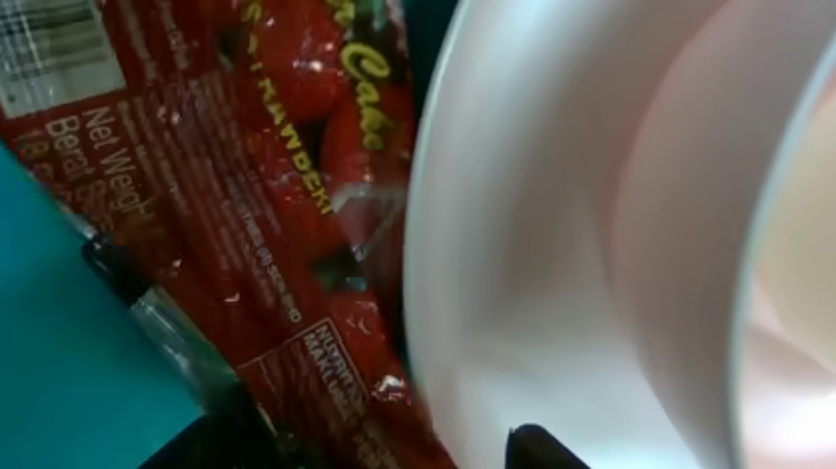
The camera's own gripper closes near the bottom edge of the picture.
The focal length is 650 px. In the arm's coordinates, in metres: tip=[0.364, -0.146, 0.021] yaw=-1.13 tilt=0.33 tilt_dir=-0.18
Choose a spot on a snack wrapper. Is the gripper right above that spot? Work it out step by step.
Snack wrapper: pixel (300, 242)
Going straight down, the gripper lands at: (365, 452)
Offset right in the image ≈ -0.009 m
Offset up in the image ≈ 0.031 m
Image right, in the arm's axes = (cos(yaw), sin(yaw)) = (cos(-1.13), sin(-1.13)) = (0.427, -0.904)
Image up, in the arm's axes = (-sin(yaw), cos(yaw)) = (0.904, 0.427)
Move = offset right · image right + offset up · image up = -0.009 · (0.427, -0.904) + 0.031 · (0.904, 0.427) = (0.024, 0.021) m
Goal = tip + move = (0.364, -0.146) + (0.024, 0.021) = (0.388, -0.125) m
Distance to move = √(0.024² + 0.021²) = 0.032 m
Lined up (within 0.02 m)? 0.032 ≥ 0.02, so no
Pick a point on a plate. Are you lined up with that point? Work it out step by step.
Plate: pixel (531, 322)
Going straight down, the gripper lands at: (365, 452)
Offset right in the image ≈ 0.032 m
Offset up in the image ≈ 0.012 m
Image right, in the arm's axes = (cos(yaw), sin(yaw)) = (cos(-1.13), sin(-1.13)) = (0.427, -0.904)
Image up, in the arm's axes = (-sin(yaw), cos(yaw)) = (0.904, 0.427)
Move = offset right · image right + offset up · image up = 0.032 · (0.427, -0.904) + 0.012 · (0.904, 0.427) = (0.025, -0.024) m
Goal = tip + move = (0.364, -0.146) + (0.025, -0.024) = (0.389, -0.170) m
Distance to move = √(0.025² + (-0.024)²) = 0.035 m
Lined up (within 0.02 m)? 0.035 ≥ 0.02, so no
